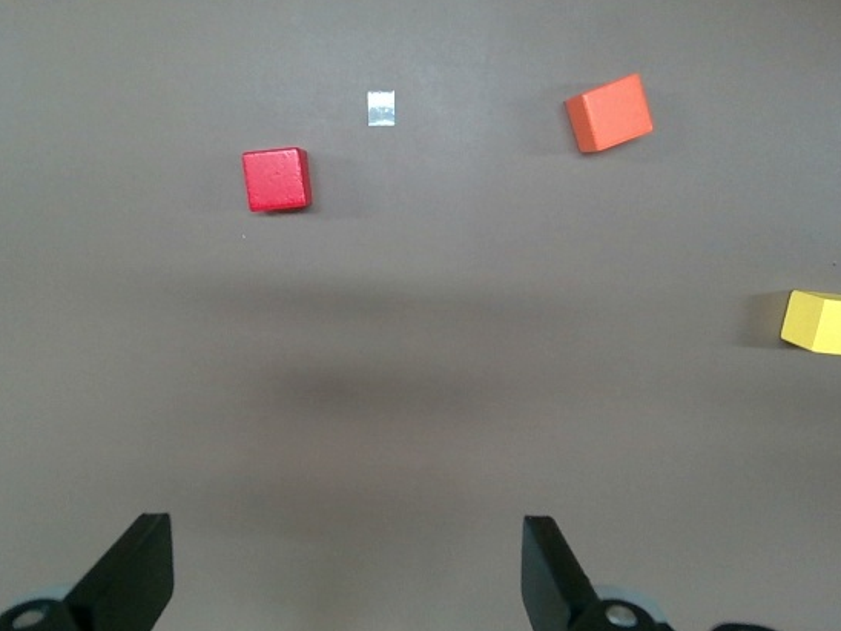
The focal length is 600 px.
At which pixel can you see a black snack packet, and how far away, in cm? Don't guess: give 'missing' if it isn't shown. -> missing
